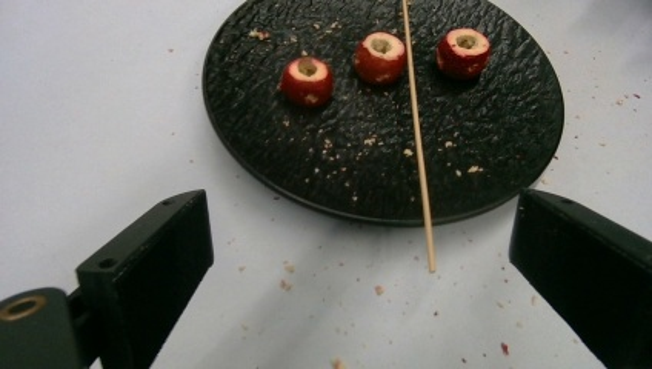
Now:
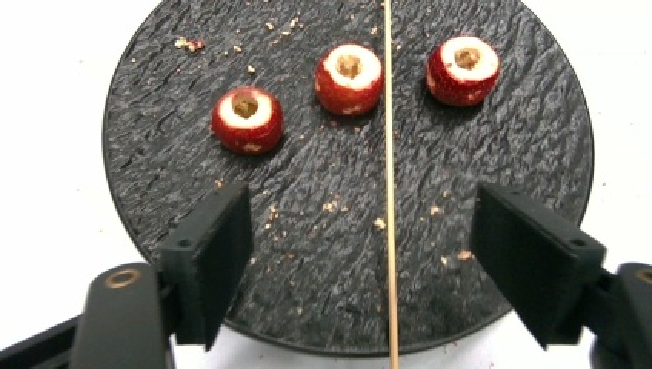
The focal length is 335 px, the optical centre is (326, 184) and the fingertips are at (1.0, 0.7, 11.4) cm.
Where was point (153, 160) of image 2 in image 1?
[238, 105]
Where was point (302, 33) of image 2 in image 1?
[340, 32]
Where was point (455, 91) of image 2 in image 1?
[459, 64]
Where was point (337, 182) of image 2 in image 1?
[374, 126]
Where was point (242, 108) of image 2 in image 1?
[304, 71]
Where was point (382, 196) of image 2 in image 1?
[407, 136]
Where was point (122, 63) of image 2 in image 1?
[213, 43]
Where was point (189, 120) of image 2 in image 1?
[261, 83]
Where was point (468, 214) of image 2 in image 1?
[474, 147]
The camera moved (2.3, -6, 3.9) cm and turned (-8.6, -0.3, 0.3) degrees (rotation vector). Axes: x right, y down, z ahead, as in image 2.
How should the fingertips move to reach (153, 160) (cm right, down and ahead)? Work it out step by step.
Same point in image 1: (238, 105)
Lens distortion: small
With the camera's turn undone = (238, 105) rotated by (8.6, 0.3, -0.3) degrees = (235, 50)
Shift in y = 50 − 160 = -110 px
Pixels from centre = 50 − 184 = -134 px
Depth = (focal length × move down − pixels from centre × move ahead) / shift = (335 × (-6) − (-134) × 3.9) / (-110) = (-2010 − (-522.6)) / (-110) = -1487.4 / (-110) = 13.5 cm
Right of the camera = (x − centre x) × depth / focal length = (153 − 326) × 13.5 / 335 = -7.0 cm
Down from the camera = (y − centre y) × depth / focal length = (160 − 184) × 13.5 / 335 = -1.0 cm
Offset = (right, down, depth) − fingertips = (-7.0, -1.0, 13.5) − (1.0, 0.7, 11.4) = (-8.0, -1.7, 2.1) cm
If I closed now, would that point be between the fingertips? no
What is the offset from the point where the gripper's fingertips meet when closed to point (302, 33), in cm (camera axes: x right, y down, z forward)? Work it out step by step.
Same point in image 1: (340, 32)
Lens distortion: small
With the camera's turn undone = (340, 32) rotated by (8.6, 0.3, -0.3) degrees = (342, -34)
Shift in y = -34 − 33 = -67 px
Pixels from centre = -34 − 184 = -218 px
Depth = (focal length × move down − pixels from centre × move ahead) / shift = (335 × (-6) − (-218) × 3.9) / (-67) = (-2010 − (-850.2)) / (-67) = -1159.8 / (-67) = 17.3 cm
Right of the camera = (x − centre x) × depth / focal length = (302 − 326) × 17.3 / 335 = -1.2 cm
Down from the camera = (y − centre y) × depth / focal length = (33 − 184) × 17.3 / 335 = -7.8 cm
Offset = (right, down, depth) − fingertips = (-1.2, -7.8, 17.3) − (1.0, 0.7, 11.4) = (-2.2, -8.5, 5.9) cm
If I closed now, would that point be between the fingertips? no
